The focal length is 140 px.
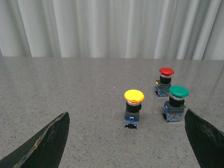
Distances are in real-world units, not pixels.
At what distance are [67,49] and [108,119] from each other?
1.595ft

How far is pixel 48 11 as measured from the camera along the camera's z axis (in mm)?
628

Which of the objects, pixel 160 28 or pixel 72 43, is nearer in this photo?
pixel 160 28

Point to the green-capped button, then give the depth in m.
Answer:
(175,103), 0.285 m

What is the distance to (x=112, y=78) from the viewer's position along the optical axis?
0.492 meters

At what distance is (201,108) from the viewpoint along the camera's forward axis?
34.9 cm

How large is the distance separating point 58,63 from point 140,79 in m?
0.375

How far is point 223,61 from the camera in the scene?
66.8 centimetres

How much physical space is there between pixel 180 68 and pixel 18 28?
0.774 meters

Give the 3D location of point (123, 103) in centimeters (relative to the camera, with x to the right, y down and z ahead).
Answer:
(3.0, 4.5, 36.6)

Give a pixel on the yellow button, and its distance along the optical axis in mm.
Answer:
(133, 108), 266 mm

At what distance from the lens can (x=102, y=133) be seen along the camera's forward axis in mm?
277

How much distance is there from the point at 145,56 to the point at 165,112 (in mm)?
439

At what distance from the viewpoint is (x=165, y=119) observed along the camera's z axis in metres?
0.314

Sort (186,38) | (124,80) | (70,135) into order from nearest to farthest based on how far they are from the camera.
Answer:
(70,135) < (124,80) < (186,38)

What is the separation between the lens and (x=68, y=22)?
622mm

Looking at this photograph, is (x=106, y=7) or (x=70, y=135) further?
(x=106, y=7)

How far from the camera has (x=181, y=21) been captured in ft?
2.046

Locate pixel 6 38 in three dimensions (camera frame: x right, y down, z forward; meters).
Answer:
(-0.500, -0.228, 0.655)
